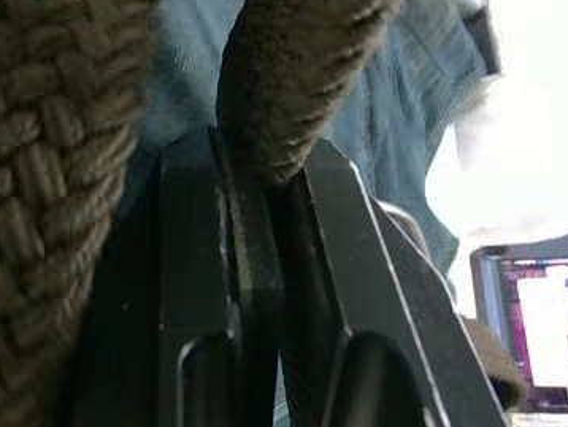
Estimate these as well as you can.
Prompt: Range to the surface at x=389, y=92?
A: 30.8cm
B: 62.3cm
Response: A

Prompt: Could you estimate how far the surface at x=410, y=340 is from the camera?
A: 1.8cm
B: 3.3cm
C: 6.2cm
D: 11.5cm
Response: C

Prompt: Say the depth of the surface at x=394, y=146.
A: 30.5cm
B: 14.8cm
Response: A

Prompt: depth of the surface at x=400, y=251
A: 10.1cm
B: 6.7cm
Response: B

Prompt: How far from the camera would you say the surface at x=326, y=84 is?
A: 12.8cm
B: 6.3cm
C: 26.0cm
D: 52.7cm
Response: B

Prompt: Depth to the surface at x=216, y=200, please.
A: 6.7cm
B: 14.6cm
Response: A

